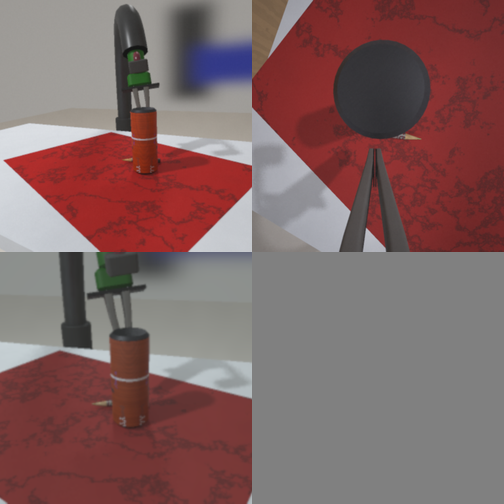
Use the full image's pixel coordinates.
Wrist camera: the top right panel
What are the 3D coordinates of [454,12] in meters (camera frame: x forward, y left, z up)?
(0.182, -0.102, 0.152)

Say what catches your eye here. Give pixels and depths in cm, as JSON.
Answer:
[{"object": "can", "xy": [382, 89], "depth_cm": 6.8}]

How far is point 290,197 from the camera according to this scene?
23.0cm

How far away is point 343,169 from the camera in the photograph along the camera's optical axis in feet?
0.711

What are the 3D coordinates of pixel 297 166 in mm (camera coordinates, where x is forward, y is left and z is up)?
(223, 141, -71)

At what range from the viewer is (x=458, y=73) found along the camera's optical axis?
0.189 meters

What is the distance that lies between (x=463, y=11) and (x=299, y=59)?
0.244 m

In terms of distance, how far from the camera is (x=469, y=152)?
0.199 meters

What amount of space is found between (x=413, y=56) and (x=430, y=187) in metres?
0.204

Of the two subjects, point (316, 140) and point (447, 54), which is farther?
point (316, 140)

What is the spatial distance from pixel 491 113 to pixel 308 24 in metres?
0.298

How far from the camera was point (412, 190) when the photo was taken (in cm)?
21.1

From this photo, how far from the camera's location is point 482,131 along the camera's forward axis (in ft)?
0.639

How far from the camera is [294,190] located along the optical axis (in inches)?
8.98

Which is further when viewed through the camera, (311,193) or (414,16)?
(311,193)

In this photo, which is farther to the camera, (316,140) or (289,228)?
(289,228)

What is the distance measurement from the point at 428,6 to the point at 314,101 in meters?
0.212

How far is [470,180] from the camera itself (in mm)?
203
